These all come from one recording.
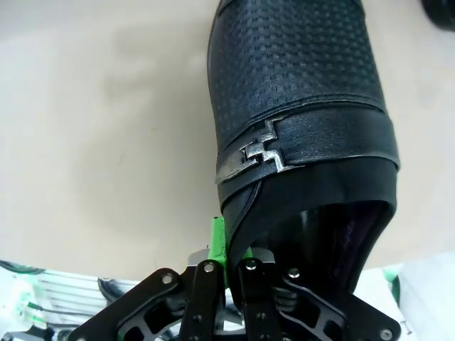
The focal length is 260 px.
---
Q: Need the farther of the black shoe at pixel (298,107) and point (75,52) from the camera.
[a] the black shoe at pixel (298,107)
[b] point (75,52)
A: [b] point (75,52)
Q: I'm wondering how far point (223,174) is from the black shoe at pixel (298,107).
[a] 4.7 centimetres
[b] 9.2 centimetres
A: [a] 4.7 centimetres
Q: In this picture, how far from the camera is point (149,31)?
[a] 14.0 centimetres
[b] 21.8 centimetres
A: [a] 14.0 centimetres
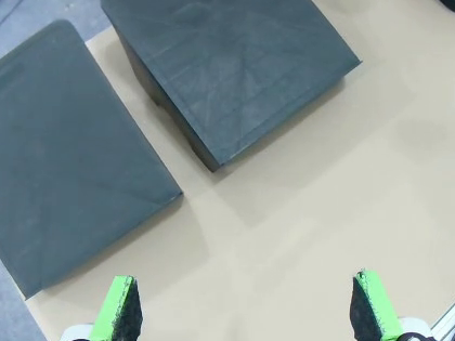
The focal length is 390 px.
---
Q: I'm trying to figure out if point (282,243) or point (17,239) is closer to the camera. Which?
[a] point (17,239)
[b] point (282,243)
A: [a] point (17,239)
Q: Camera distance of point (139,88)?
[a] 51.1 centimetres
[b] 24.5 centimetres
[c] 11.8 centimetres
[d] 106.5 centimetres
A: [a] 51.1 centimetres
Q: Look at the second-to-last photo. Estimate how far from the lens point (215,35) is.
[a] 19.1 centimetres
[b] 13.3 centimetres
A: [b] 13.3 centimetres
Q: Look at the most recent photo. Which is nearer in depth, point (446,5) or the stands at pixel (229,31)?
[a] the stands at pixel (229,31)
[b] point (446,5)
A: [a] the stands at pixel (229,31)
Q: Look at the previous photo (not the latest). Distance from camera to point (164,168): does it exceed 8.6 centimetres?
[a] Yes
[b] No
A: [a] Yes
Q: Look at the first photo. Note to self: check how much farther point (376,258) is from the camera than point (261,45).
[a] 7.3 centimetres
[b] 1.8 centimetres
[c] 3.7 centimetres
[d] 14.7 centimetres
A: [d] 14.7 centimetres
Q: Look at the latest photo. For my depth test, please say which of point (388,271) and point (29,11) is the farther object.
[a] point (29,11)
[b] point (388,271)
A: [a] point (29,11)
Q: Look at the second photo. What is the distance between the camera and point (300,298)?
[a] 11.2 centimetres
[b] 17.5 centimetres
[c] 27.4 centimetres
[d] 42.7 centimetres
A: [d] 42.7 centimetres
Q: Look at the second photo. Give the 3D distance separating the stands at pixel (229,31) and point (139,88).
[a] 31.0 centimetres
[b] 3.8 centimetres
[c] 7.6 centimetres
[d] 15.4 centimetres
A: [d] 15.4 centimetres
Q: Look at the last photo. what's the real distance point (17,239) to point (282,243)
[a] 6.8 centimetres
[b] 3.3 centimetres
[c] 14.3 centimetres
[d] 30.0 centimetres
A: [d] 30.0 centimetres
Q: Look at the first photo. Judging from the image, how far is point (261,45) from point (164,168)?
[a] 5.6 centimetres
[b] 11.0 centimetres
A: [b] 11.0 centimetres
